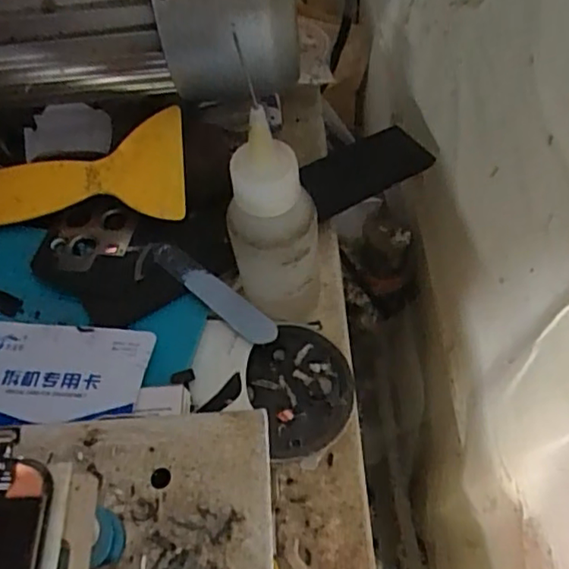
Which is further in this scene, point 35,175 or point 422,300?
point 422,300

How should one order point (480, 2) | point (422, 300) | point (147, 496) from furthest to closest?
1. point (422, 300)
2. point (480, 2)
3. point (147, 496)

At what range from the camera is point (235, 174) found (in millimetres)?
206

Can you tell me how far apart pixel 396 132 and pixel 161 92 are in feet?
0.424

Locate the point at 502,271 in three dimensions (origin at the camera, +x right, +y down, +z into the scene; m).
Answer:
(0.087, -0.005, 0.243)

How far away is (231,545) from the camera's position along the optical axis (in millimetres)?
158

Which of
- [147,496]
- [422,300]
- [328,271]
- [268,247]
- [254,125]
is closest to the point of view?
[147,496]

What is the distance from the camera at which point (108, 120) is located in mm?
326

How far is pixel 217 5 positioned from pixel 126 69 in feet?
0.181

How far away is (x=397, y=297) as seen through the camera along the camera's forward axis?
40.5cm

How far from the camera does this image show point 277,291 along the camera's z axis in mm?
252

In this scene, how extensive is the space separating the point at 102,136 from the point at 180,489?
227mm

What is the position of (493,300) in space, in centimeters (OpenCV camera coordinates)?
(8.8, 0.6, 25.7)

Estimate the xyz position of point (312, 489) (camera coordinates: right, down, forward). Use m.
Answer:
(0.011, 0.081, 0.240)

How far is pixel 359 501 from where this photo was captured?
236 mm

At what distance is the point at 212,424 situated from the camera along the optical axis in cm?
17.9

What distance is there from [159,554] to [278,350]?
12.2cm

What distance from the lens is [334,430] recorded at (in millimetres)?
244

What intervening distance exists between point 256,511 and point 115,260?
155mm

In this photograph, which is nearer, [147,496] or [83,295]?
[147,496]

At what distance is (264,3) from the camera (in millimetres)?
238

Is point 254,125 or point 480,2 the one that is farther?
point 480,2

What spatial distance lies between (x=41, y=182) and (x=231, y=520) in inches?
8.16
